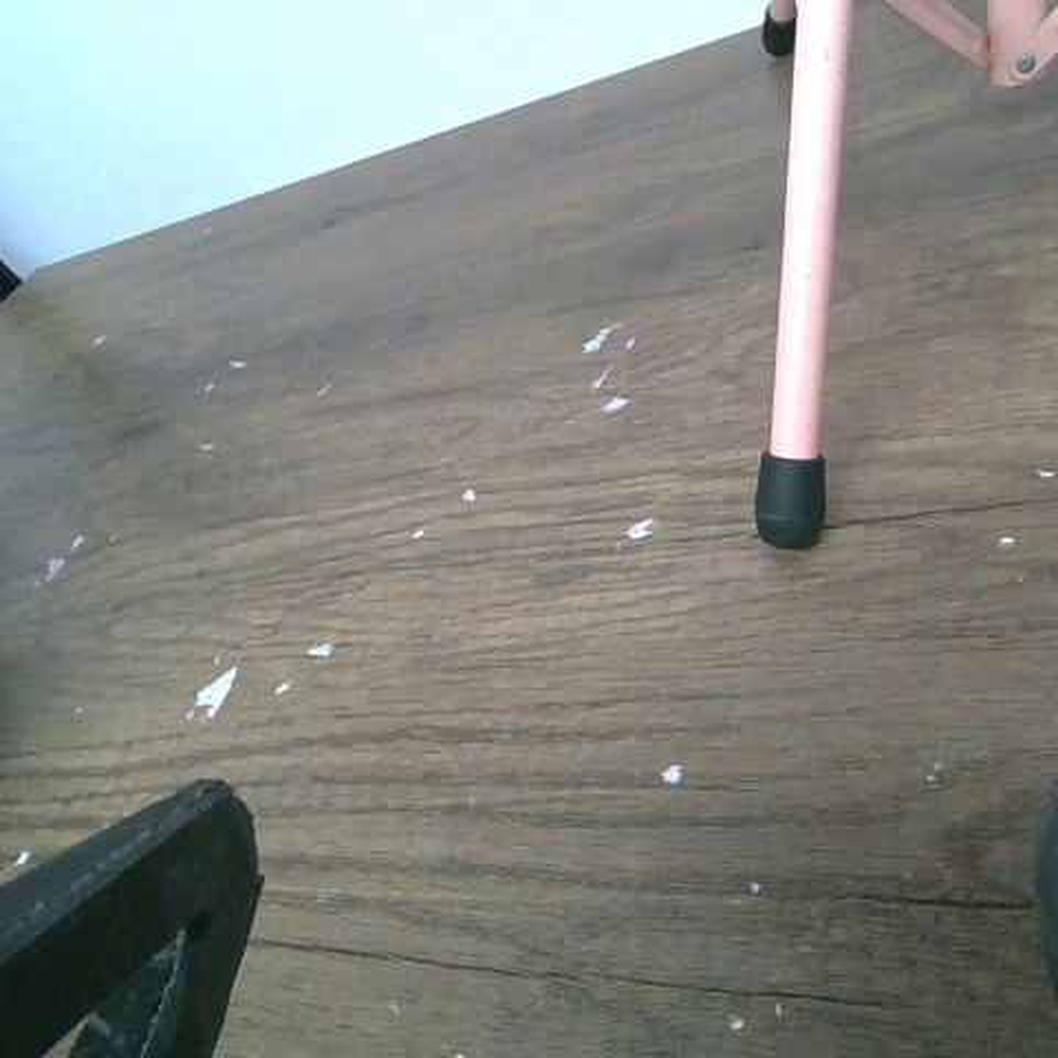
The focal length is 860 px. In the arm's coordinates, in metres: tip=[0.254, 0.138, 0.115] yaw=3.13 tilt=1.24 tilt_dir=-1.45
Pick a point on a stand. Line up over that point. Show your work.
Stand: at (807, 265)
Spot straight below the gripper: (842, 1057)
Gap right in the image ≈ 0.032 m, after correcting for the viewing angle (in raw pixels, the point is left of the landing spot)
Gap up in the image ≈ 0.155 m
Image right, in the arm's axes = (cos(yaw), sin(yaw)) = (cos(3.13), sin(3.13)) = (-1.000, 0.012)
Image up, in the arm's axes = (-sin(yaw), cos(yaw)) = (-0.012, -1.000)
Move = gap right · image right + gap up · image up = 0.032 · (-1.000, 0.012) + 0.155 · (-0.012, -1.000) = (-0.034, -0.155) m
Goal = tip + move = (0.254, 0.138) + (-0.034, -0.155) = (0.220, -0.017) m
Distance to move = √((-0.034)² + (-0.155)²) = 0.159 m
Lined up already (within 0.02 m)? 0.159 ≥ 0.02, so no
